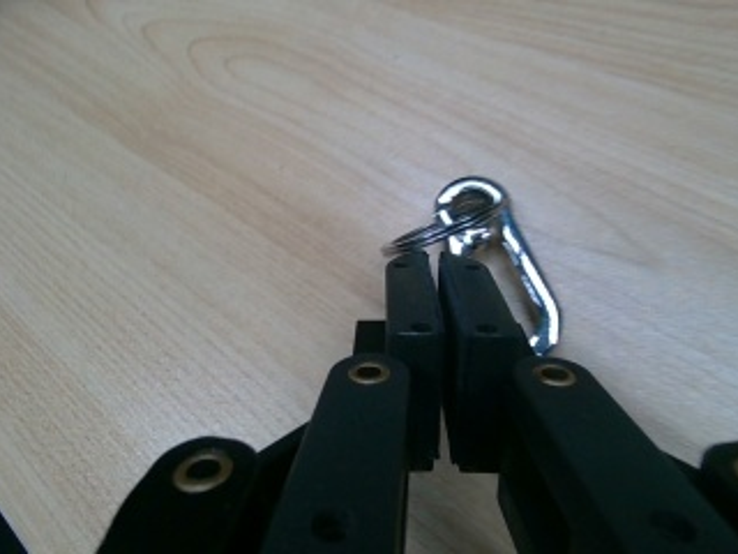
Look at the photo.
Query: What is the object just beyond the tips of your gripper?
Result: It is a shiny metal snap clip, like a carabiner, with a split ring attached.
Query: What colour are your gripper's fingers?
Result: Black
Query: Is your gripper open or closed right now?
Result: My gripper is closed or very nearly so, with only a thin gap between the fingertips.
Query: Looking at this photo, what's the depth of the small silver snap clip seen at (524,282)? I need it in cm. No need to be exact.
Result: It's about 11 cm away.
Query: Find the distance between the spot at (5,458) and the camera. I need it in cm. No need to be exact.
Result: 13 cm.
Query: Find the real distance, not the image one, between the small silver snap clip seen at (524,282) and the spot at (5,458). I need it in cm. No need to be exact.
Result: 13 cm or so.
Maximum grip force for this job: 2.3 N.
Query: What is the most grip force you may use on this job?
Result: I may use at most 2.3 N of grip force.
